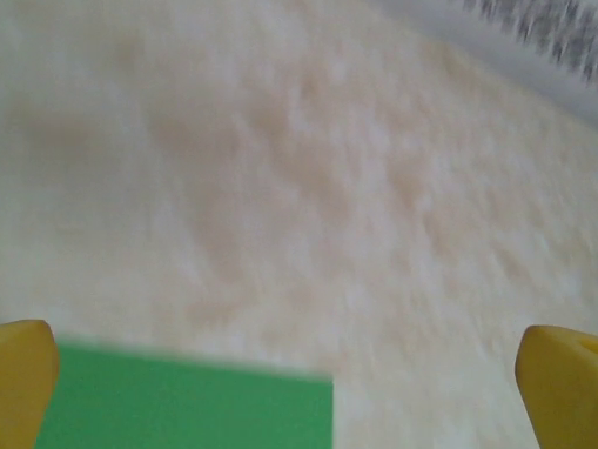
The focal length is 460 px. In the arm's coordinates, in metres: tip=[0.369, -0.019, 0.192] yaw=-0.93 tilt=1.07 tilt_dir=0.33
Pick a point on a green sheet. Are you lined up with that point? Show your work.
Green sheet: at (119, 403)
Going straight down, the gripper lands at: (106, 403)
Gap right in the image ≈ 0.006 m
Gap up in the image ≈ 0.000 m
Image right, in the arm's axes = (cos(yaw), sin(yaw)) = (cos(-0.93), sin(-0.93)) = (0.598, -0.802)
Image up, in the arm's axes = (-sin(yaw), cos(yaw)) = (0.802, 0.598)
Move = gap right × image right + gap up × image up = 0.006 × (0.598, -0.802) + 0.000 × (0.802, 0.598) = (0.004, -0.005) m
Target = tip + move = (0.369, -0.019) + (0.004, -0.005) = (0.373, -0.024) m
Length of the move = √(0.004² + (-0.005)²) = 0.006 m
Lined up (within 0.02 m)? 0.006 < 0.02, so yes
